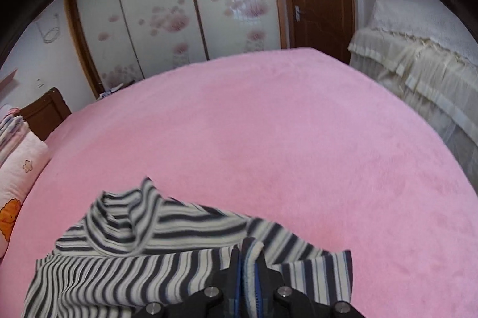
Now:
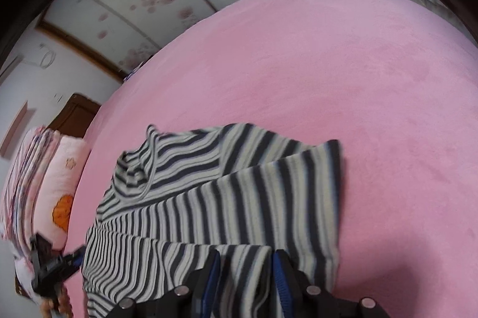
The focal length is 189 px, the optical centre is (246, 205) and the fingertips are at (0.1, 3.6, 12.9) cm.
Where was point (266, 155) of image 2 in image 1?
[290, 254]
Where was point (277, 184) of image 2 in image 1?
[301, 280]
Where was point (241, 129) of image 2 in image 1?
[270, 227]
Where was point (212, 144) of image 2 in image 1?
[230, 229]
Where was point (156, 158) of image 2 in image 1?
[156, 222]
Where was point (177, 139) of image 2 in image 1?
[185, 210]
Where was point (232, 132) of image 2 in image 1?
[261, 227]
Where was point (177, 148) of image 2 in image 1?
[187, 221]
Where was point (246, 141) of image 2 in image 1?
[274, 240]
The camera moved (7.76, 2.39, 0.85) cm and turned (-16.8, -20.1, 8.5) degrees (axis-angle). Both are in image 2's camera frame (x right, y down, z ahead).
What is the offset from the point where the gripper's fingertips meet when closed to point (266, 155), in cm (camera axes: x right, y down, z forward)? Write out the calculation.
Match in image 1: (290, 254)
Lens distortion: small
Without the rotation = (290, 254) rotated by (16.8, 20.1, -8.5) degrees = (371, 187)
Disparity in x = 371 - 266 = 105 px
Pixels from centre = 371 - 246 = 125 px
Depth = (focal length * move right - pixels from centre * move ahead) / disparity = (189 * 7.76 - 125 * 0.85) / 105 = (1466.64 - 106.25) / 105 = 1360.39 / 105 = 13.0 cm
Right of the camera: about 1.4 cm
Down from the camera: about -3.6 cm
From the fingertips = (right, down, depth) - fingertips = (1.4, -3.6, 13.0) - (0.1, 3.6, 12.9) = (1.3, -7.2, 0.1) cm
Between the fingers? no
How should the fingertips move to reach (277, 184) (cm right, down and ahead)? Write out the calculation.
Match in image 1: (301, 280)
Lens distortion: small
Without the rotation = (301, 280) rotated by (16.8, 20.1, -8.5) degrees = (386, 214)
Disparity in x = 386 - 277 = 109 px
Pixels from centre = 386 - 246 = 140 px
Depth = (focal length * move right - pixels from centre * move ahead) / disparity = (189 * 7.76 - 140 * 0.85) / 109 = (1466.64 - 119) / 109 = 1347.64 / 109 = 12.4 cm
Right of the camera = (x - centre x) * depth / focal length = (277 - 246) * 12.4 / 189 = 2.0 cm
Down from the camera = (y - centre y) * depth / focal length = (184 - 205) * 12.4 / 189 = -1.4 cm
From the fingertips = (right, down, depth) - fingertips = (2.0, -1.4, 12.4) - (0.1, 3.6, 12.9) = (1.9, -5.0, -0.5) cm
Between the fingers? no
